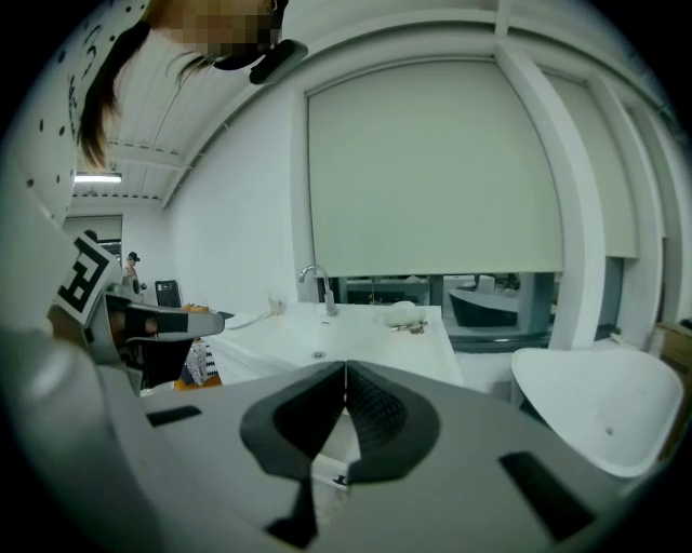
nearer the camera? the point at (231, 378) or the point at (396, 362)
A. the point at (396, 362)
B. the point at (231, 378)
-> A
Give the range difference of the point at (300, 157) relative to the point at (330, 344).
A. 359 millimetres
B. 71 millimetres
C. 210 millimetres
D. 122 millimetres
-> A
Nearer to camera: the point at (375, 151), or the point at (319, 152)?
A. the point at (319, 152)
B. the point at (375, 151)
-> B
